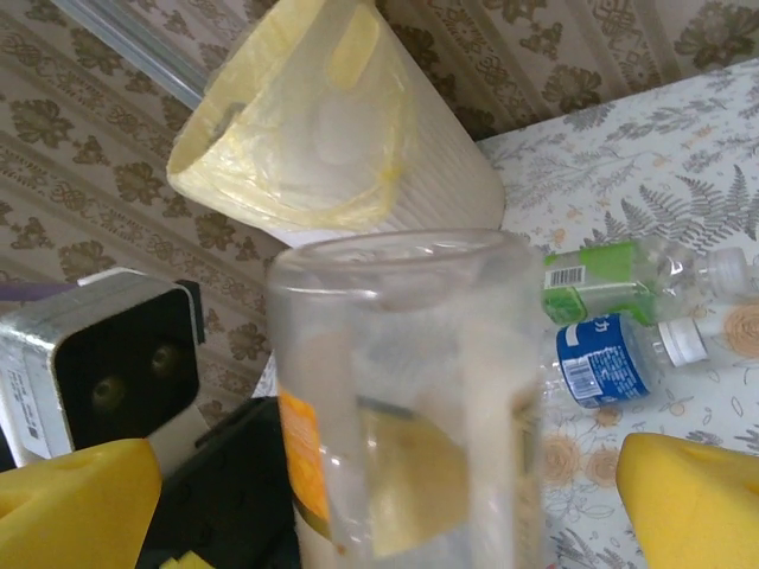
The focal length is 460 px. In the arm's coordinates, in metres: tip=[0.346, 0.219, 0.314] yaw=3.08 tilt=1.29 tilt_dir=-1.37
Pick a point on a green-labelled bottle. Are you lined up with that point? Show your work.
Green-labelled bottle: pixel (600, 282)
Where the gripper would land, going straight down: below the picture
Offset right in the picture ≈ 0.015 m
Offset up in the picture ≈ 0.202 m
Picture right, in the arm's axes = (cos(yaw), sin(yaw)) = (cos(3.08), sin(3.08)) = (-0.998, 0.062)
Picture up, in the arm's axes = (-sin(yaw), cos(yaw)) = (-0.062, -0.998)
Move = offset right × picture right + offset up × picture up = 0.015 × (-0.998, 0.062) + 0.202 × (-0.062, -0.998) = (-0.027, -0.201) m
New position = tip + move = (0.346, 0.219) + (-0.027, -0.201) = (0.319, 0.018) m
Distance to move = √((-0.027)² + (-0.201)²) = 0.203 m
Lined up (within 0.02 m)? 0.203 ≥ 0.02, so no
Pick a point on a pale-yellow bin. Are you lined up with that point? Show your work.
Pale-yellow bin: pixel (320, 130)
Where the gripper would land, going straight down: below the picture
Offset right in the picture ≈ -0.096 m
Offset up in the picture ≈ 0.301 m
Picture right, in the arm's axes = (cos(yaw), sin(yaw)) = (cos(3.08), sin(3.08)) = (-0.998, 0.062)
Picture up, in the arm's axes = (-sin(yaw), cos(yaw)) = (-0.062, -0.998)
Move = offset right × picture right + offset up × picture up = -0.096 × (-0.998, 0.062) + 0.301 × (-0.062, -0.998) = (0.077, -0.306) m
New position = tip + move = (0.346, 0.219) + (0.077, -0.306) = (0.423, -0.087) m
Distance to move = √(0.077² + (-0.306)²) = 0.316 m
Lined up (within 0.02 m)? 0.316 ≥ 0.02, so no
